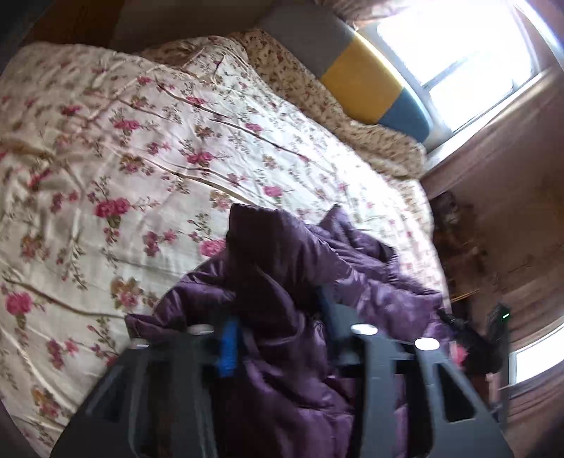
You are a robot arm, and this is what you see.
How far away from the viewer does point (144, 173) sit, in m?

roughly 0.175 m

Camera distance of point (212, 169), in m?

roughly 0.231 m

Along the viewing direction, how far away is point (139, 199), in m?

roughly 0.163 m

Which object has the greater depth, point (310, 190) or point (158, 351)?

point (310, 190)

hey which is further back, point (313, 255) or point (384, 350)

point (313, 255)

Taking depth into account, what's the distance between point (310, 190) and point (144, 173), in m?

roughly 0.235 m

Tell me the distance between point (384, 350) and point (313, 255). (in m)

roughly 0.064 m

